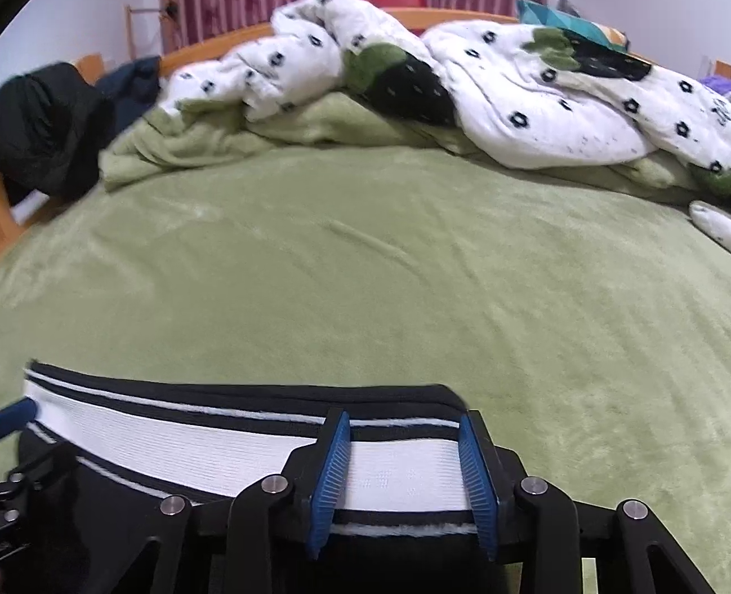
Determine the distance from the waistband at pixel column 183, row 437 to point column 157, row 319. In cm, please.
~18.1 cm
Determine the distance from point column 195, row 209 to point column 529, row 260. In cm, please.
~39.7 cm
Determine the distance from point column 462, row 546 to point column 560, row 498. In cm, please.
~4.1 cm
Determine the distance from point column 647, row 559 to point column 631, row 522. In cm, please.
~1.2 cm
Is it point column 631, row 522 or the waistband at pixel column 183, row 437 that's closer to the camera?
It's point column 631, row 522.
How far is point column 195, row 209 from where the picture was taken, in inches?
16.1 in or so.
